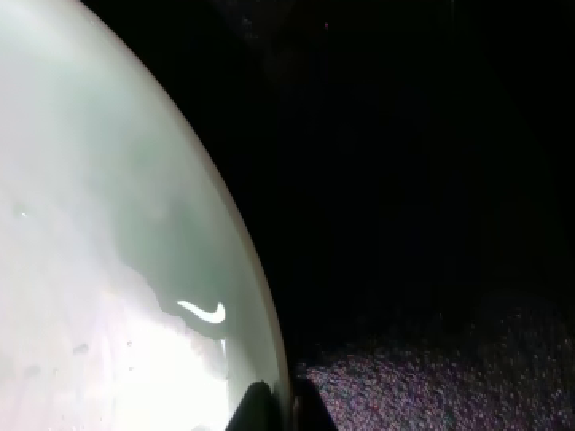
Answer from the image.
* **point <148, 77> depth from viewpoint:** 0.099 m
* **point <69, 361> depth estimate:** 0.109 m
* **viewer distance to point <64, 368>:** 0.109 m
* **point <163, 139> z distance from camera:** 0.099 m
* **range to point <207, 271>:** 0.102 m
